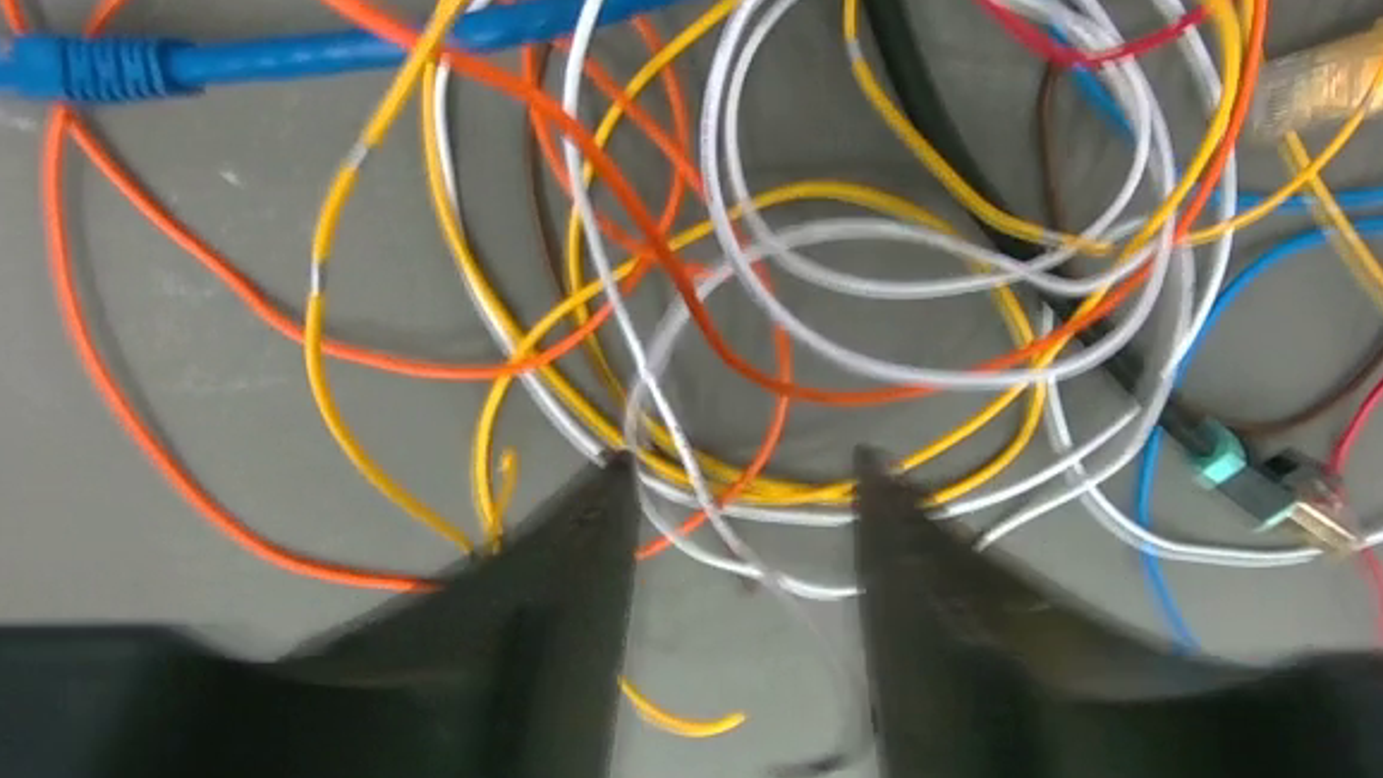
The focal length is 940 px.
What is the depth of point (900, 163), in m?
0.164
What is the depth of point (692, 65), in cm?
15.5
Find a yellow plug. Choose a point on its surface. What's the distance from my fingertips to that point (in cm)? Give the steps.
Where the fingertips would meet: pixel (740, 471), depth: about 14.9 cm
Yellow plug: pixel (1310, 87), depth: about 16.1 cm
Forward = object depth - fingertip depth = 16.1 - 14.9 = 1.2 cm
Right of the fingertips: about 9.9 cm
Down from the fingertips: about -6.5 cm
Straight-line distance = sqrt(forward^2 + right^2 + down^2) = sqrt(1.2^2 + 9.9^2 + (-6.5)^2) = 11.9 cm
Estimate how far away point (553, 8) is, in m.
0.134
